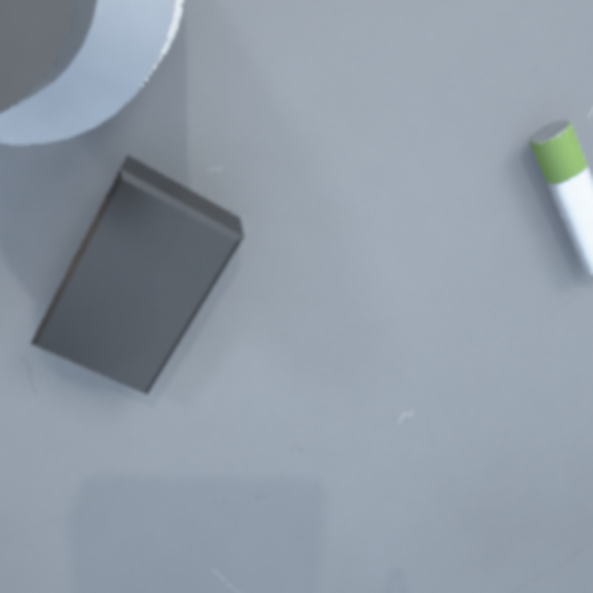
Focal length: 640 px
the battery at x=575, y=197 range from camera	170 millimeters
pixel x=86, y=385 range from camera	183 millimeters
the block at x=138, y=278 range from camera	153 millimeters
pixel x=235, y=460 range from camera	202 millimeters
pixel x=270, y=302 range from camera	181 millimeters
pixel x=561, y=405 range from camera	211 millimeters
nearer to lens (pixel x=583, y=547 / pixel x=37, y=134)	pixel x=37, y=134
